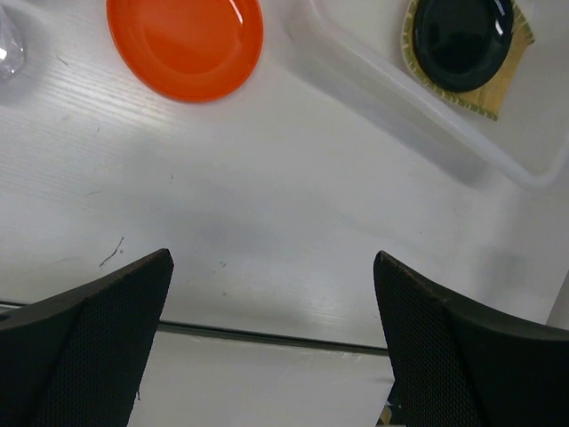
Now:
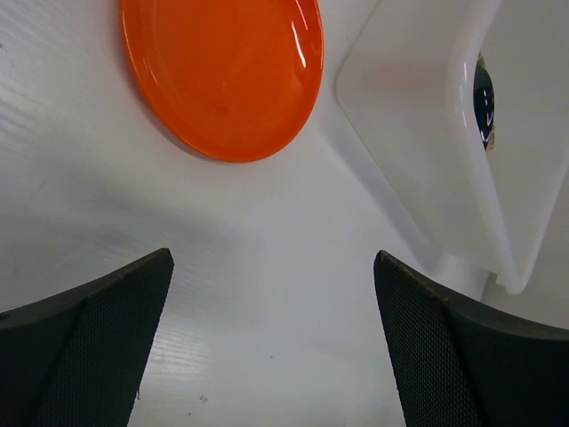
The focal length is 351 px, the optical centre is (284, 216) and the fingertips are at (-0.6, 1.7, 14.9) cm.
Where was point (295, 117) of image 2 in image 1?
[244, 63]
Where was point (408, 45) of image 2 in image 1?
out of view
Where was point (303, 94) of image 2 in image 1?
[245, 47]
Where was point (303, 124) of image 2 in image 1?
[254, 66]
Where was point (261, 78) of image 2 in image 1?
[211, 43]
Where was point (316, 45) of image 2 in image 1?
[249, 3]
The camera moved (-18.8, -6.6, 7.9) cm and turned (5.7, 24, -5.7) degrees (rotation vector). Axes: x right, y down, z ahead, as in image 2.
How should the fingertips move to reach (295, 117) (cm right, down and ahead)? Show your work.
In image 1: (244, 63)
Lens distortion: small
With the camera's turn undone = (244, 63) rotated by (-5.7, -24, 5.7) degrees = (99, 74)
Disparity in x = 99 − 295 = -196 px
Pixels from centre = 99 − 284 = -185 px
Depth = (focal length × move right − pixels from centre × move ahead) / disparity = (351 × (-18.8) − (-185) × 7.9) / (-196) = (-6598.8 − (-1461.5)) / (-196) = -5137.3 / (-196) = 26.2 cm
Right of the camera = (x − centre x) × depth / focal length = (295 − 284) × 26.2 / 351 = 0.8 cm
Down from the camera = (y − centre y) × depth / focal length = (117 − 216) × 26.2 / 351 = -7.4 cm
Offset = (right, down, depth) − fingertips = (0.8, -7.4, 26.2) − (-0.6, 1.7, 14.9) = (1.4, -9.1, 11.3) cm
Between the fingers? no
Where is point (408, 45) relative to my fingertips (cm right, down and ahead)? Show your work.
In image 1: out of view, so can't triangulate
Estimated depth ≈ 24.1 cm
Right of the camera ≈ 8.6 cm
Down from the camera ≈ -11.9 cm
Offset = (right, down, depth) − fingertips = (8.6, -11.9, 24.1) − (-0.6, 1.7, 14.9) = (9.2, -13.6, 9.2) cm
Between the fingers? no
